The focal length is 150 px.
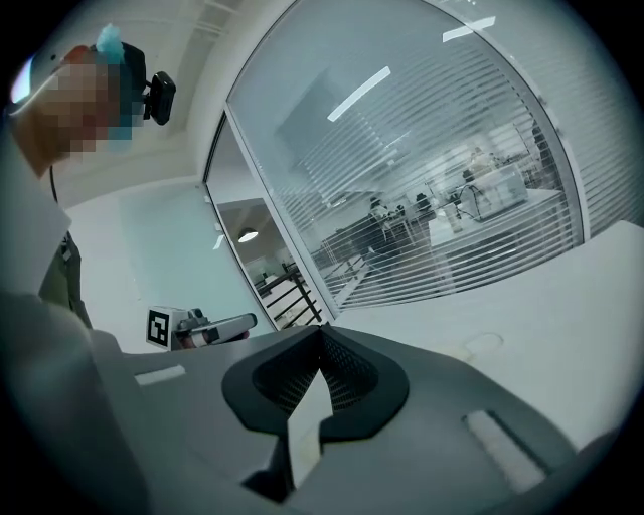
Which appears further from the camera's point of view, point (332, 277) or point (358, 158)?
point (332, 277)

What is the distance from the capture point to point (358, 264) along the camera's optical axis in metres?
0.611

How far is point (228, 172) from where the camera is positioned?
160.1 centimetres

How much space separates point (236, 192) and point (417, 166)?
2081mm

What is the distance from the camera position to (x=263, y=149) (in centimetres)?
68.3

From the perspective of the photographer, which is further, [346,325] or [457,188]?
[346,325]

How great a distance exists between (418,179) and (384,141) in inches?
6.31

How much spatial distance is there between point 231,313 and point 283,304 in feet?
3.243

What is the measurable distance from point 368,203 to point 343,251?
224 millimetres

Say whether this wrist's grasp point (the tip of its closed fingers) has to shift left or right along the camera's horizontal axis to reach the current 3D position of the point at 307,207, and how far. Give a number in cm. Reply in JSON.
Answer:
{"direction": "left", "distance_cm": 6.1}

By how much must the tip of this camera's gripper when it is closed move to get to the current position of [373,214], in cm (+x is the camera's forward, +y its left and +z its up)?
(40.3, -18.6, 18.8)

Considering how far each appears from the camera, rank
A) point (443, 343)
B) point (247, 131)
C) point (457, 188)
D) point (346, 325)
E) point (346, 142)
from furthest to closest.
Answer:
1. point (247, 131)
2. point (346, 325)
3. point (346, 142)
4. point (457, 188)
5. point (443, 343)

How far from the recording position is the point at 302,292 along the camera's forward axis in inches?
85.55

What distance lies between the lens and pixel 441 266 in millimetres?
420

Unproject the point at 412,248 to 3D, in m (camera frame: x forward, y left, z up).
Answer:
(0.467, -0.298, 0.014)

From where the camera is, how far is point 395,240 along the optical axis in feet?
1.618

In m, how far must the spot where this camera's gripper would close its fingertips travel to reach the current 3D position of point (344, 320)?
0.578

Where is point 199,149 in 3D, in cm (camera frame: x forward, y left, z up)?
(112.1, 125.8, 106.4)

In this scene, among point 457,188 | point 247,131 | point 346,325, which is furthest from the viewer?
point 247,131

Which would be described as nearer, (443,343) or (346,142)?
(443,343)

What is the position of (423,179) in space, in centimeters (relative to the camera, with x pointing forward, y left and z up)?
(37.9, -29.8, 21.9)

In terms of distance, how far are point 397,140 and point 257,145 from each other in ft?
2.343

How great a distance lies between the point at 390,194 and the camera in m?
0.453

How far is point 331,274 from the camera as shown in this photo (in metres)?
0.713

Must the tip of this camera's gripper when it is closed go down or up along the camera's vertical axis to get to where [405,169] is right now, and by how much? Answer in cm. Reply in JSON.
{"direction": "up", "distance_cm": 30.9}

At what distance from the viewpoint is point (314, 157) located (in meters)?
0.554

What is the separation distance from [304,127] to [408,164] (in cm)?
43.9
